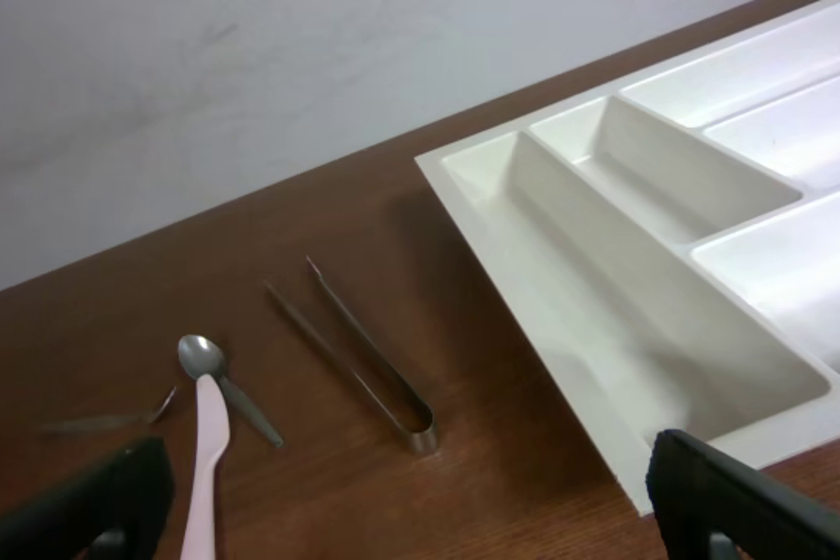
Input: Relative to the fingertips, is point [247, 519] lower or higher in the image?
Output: lower
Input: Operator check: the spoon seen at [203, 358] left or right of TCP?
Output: left
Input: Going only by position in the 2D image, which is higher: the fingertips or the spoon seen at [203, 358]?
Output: the spoon seen at [203, 358]
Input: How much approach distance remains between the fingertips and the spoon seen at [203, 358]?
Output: about 23.5 cm
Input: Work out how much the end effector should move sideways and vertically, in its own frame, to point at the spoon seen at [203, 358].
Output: 15.4 cm to the left, 14.1 cm down
